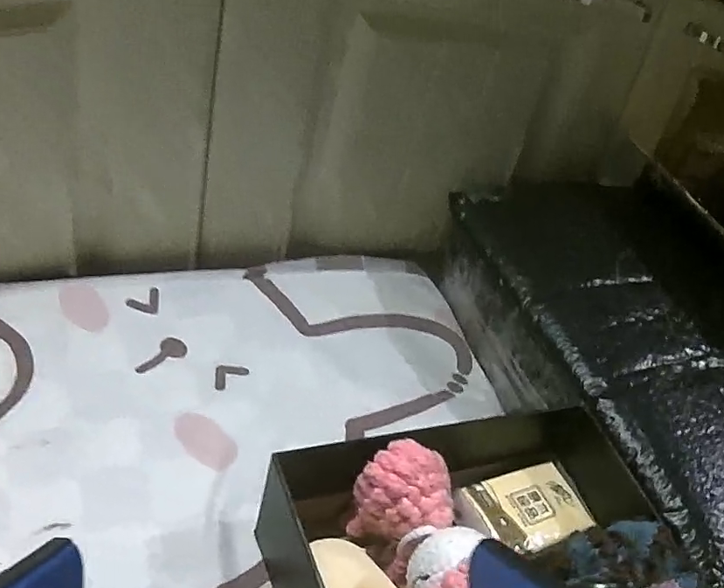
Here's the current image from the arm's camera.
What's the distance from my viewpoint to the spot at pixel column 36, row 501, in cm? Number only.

30.4

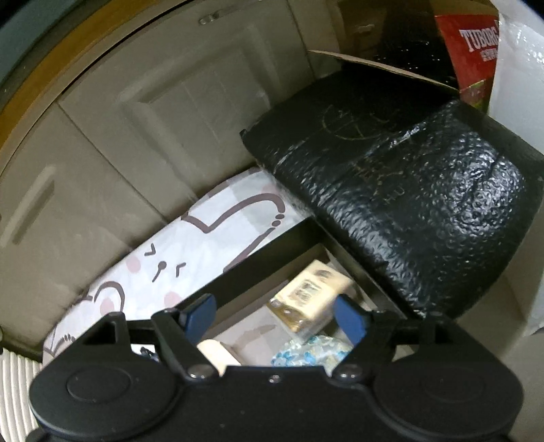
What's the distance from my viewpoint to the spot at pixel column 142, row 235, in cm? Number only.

41.4

